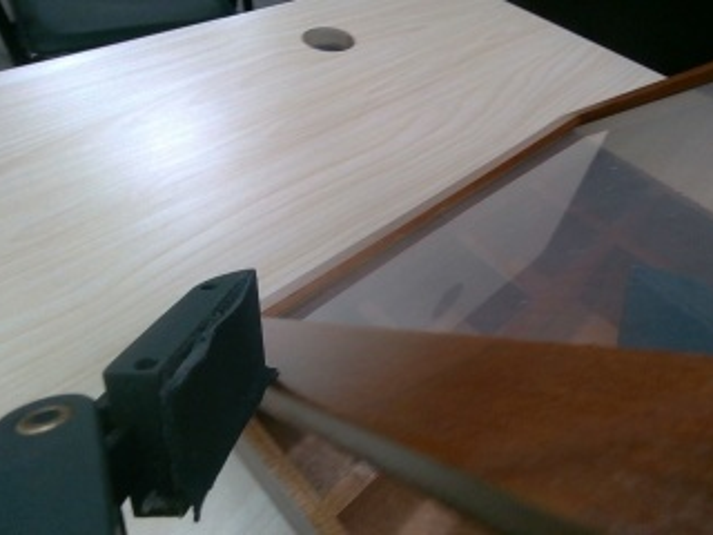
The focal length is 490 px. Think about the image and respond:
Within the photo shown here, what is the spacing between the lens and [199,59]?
416 millimetres

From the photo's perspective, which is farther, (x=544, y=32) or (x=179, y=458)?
(x=544, y=32)

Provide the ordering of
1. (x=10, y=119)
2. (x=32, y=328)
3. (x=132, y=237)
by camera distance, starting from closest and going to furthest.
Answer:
(x=32, y=328)
(x=132, y=237)
(x=10, y=119)

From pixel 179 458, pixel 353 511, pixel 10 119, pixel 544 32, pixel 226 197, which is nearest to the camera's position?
pixel 179 458

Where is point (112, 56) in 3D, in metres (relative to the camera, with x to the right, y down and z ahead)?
(-0.197, -0.171, 0.408)

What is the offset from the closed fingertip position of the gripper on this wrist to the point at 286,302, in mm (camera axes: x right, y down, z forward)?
(-48, 7, 96)

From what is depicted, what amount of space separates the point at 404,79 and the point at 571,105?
152 mm

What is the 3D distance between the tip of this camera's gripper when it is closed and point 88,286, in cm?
21.7

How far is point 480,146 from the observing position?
367 millimetres

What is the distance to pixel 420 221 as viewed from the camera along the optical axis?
0.787 ft

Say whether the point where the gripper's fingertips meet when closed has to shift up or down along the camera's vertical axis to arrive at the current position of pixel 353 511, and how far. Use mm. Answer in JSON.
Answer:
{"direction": "down", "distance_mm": 68}

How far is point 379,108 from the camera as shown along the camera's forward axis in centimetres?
39.1

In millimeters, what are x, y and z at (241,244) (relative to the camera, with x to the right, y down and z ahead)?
(-66, -14, 287)

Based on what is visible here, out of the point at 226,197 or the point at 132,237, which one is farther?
the point at 226,197

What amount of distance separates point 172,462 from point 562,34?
59.1 centimetres

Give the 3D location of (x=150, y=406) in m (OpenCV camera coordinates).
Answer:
(-0.026, 0.018, 0.063)

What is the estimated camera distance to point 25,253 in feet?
0.894

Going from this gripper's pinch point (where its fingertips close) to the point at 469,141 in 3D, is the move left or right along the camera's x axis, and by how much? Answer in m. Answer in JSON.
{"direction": "right", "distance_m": 0.069}

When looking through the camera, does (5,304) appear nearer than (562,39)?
Yes

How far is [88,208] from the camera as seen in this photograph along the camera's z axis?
0.297 meters

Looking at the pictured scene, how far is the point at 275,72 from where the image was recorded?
41.2cm

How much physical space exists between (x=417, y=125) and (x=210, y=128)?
15.4cm

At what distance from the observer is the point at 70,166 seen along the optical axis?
320mm

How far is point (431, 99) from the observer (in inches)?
15.96

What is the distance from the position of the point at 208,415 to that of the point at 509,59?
1.597 ft

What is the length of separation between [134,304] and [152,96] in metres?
0.194
